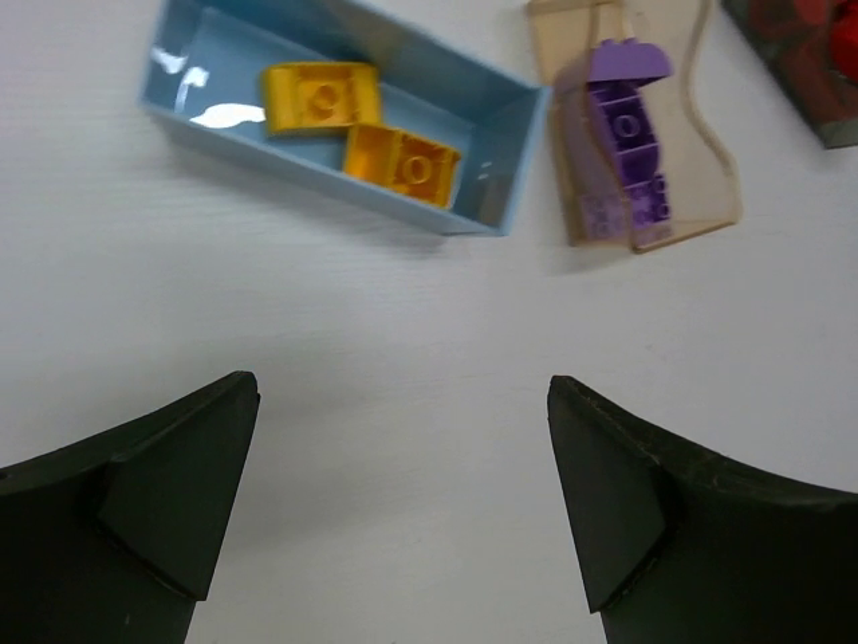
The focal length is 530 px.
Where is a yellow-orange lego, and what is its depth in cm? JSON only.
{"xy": [309, 97], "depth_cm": 27.1}
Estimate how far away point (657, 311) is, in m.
0.38
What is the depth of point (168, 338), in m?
0.28
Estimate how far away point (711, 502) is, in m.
0.07
